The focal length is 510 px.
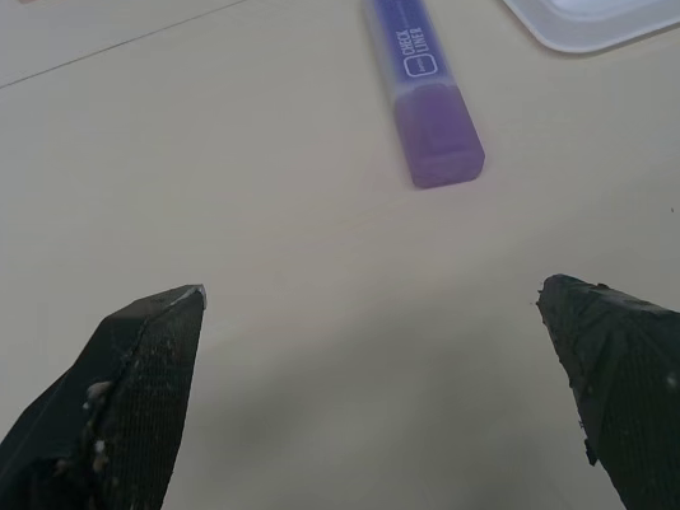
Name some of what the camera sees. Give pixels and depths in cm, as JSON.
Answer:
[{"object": "purple marker", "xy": [420, 82], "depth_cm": 18.9}]

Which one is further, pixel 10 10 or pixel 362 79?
pixel 10 10

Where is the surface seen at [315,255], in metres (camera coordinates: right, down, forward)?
(-0.008, 0.000, 0.176)

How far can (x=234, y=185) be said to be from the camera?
19.8 cm

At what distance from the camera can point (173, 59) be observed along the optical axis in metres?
0.24

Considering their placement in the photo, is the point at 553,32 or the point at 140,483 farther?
the point at 553,32

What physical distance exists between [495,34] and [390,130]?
7.0 cm

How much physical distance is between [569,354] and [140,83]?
0.22m

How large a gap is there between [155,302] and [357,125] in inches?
5.49

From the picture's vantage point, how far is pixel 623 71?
202 millimetres

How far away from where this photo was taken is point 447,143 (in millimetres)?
174

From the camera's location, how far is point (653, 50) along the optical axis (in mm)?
205

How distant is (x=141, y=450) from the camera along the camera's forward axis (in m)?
0.07

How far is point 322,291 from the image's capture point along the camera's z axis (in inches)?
6.53

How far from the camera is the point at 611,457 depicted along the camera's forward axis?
0.256 feet

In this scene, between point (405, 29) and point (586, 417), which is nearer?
point (586, 417)

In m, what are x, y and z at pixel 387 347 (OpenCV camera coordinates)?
(0.014, 0.027, 0.147)

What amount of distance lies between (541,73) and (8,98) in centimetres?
25.0
